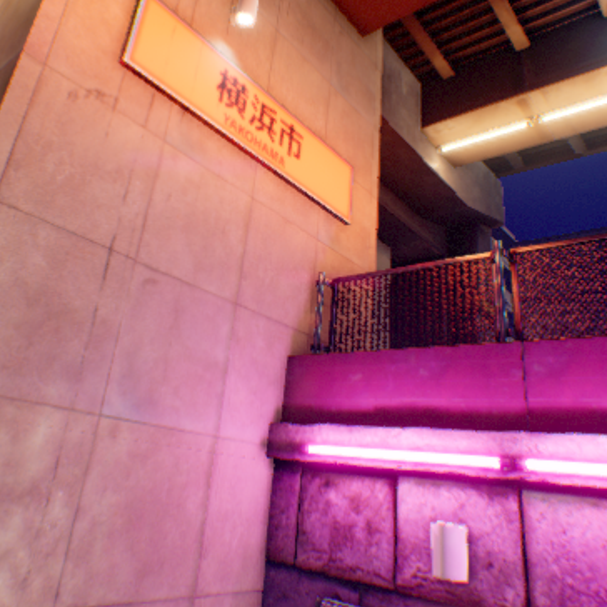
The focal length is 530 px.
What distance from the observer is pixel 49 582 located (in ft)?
14.8

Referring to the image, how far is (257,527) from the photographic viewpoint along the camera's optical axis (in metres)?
6.47

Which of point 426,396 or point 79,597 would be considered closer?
point 79,597

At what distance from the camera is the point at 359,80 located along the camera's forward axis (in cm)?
987

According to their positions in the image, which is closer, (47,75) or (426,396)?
(47,75)

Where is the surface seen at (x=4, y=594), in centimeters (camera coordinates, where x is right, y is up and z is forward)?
(-227, -215, 423)

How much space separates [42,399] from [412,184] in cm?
1137

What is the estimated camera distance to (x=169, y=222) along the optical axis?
19.0 feet

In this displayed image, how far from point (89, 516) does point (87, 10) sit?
16.2ft

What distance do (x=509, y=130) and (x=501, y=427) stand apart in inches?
371

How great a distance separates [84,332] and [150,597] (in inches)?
99.0

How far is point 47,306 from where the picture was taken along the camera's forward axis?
4.62 m

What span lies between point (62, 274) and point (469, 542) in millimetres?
4404

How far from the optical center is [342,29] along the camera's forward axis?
9.60m

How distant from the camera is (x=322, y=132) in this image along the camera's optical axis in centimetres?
859

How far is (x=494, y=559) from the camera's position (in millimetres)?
5093

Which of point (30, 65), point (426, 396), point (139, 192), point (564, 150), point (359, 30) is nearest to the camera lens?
point (30, 65)

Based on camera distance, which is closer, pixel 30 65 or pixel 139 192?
pixel 30 65

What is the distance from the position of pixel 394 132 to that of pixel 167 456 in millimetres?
8960

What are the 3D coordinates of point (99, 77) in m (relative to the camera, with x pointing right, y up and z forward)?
(-2.15, 2.38, 5.21)

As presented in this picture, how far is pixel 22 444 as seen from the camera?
439 centimetres

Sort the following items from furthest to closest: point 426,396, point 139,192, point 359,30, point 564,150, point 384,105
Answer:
point 564,150, point 384,105, point 359,30, point 426,396, point 139,192

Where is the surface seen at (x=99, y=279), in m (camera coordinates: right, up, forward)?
(-1.98, 0.26, 5.05)
